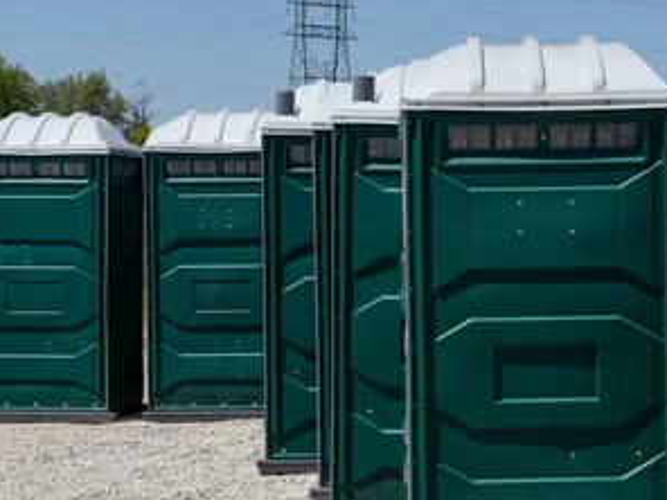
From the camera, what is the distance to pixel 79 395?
1294 cm

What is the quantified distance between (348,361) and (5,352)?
520 centimetres

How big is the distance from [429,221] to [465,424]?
2.38ft

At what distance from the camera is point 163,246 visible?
12.8 meters

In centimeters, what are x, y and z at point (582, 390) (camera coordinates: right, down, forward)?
(87, 49, 664)

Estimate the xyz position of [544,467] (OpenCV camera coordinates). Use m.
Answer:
(0.74, 0.76, 6.69)

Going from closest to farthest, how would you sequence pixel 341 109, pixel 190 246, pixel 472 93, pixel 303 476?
pixel 472 93
pixel 341 109
pixel 303 476
pixel 190 246

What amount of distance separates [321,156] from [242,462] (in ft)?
9.21

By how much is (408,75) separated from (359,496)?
206cm

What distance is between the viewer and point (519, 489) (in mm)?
6714

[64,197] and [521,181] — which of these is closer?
[521,181]

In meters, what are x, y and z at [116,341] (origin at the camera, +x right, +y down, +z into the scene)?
(-1.47, 0.62, 13.02)

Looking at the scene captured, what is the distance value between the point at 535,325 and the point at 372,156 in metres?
1.72

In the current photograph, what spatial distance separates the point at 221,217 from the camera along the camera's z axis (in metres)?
12.7

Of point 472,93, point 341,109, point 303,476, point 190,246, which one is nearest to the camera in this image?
point 472,93

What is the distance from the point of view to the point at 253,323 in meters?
12.8

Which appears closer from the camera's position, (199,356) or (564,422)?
(564,422)

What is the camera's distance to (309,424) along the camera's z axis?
1061 cm

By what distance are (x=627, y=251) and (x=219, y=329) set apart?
6519 mm

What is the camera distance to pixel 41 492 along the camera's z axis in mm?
10120

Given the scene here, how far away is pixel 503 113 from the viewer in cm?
651

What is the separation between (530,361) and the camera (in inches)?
261
